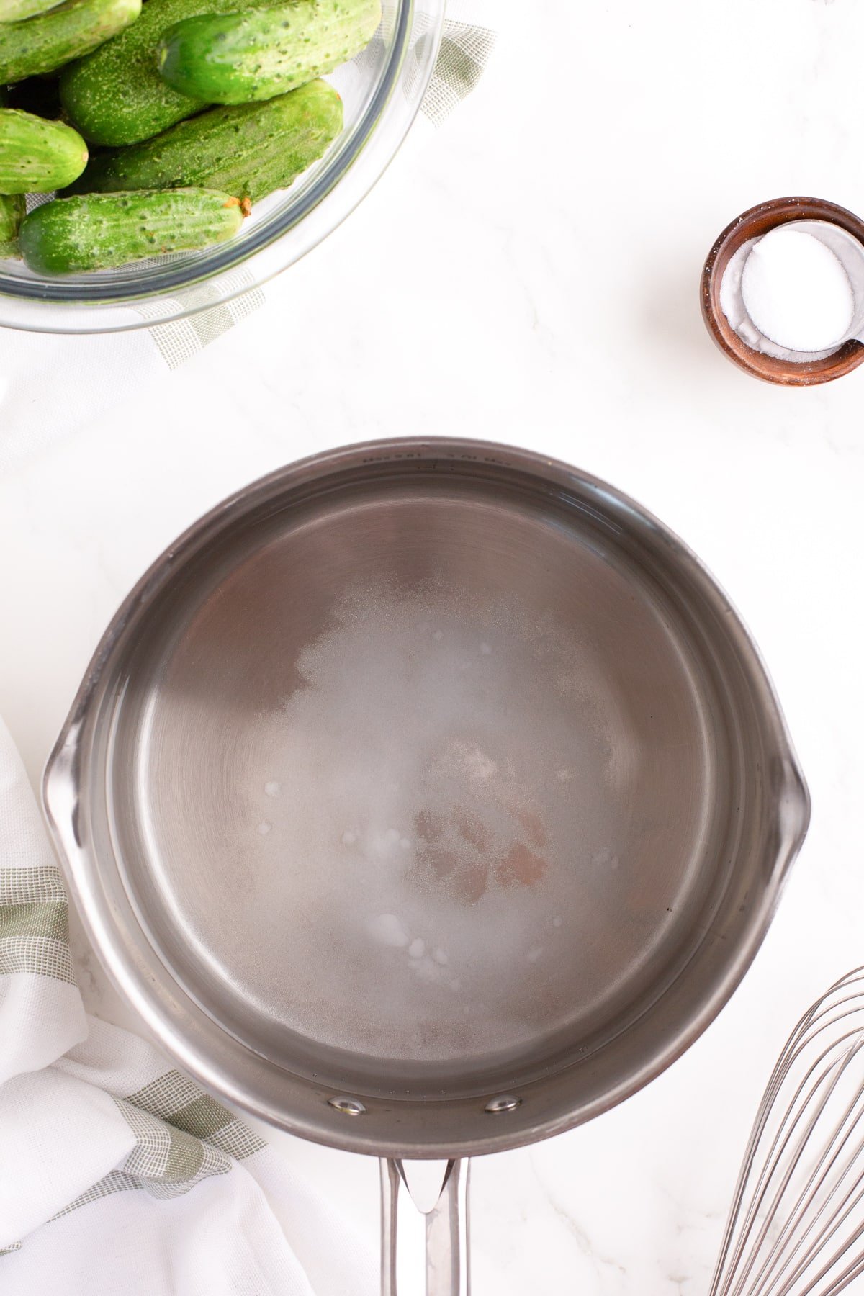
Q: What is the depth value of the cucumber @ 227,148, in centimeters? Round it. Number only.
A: 43
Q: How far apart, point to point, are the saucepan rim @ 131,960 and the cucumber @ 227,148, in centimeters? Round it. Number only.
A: 23
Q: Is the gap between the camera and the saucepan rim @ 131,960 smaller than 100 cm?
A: Yep
